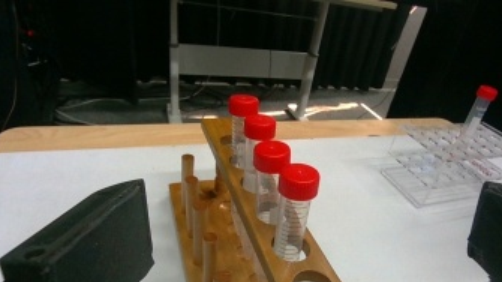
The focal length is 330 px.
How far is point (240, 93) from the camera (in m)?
2.180
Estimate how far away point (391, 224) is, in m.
0.358
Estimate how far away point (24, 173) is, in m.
0.323
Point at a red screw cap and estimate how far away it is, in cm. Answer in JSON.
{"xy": [487, 92], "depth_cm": 40.5}
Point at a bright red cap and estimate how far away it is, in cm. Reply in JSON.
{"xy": [259, 123], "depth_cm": 20.5}
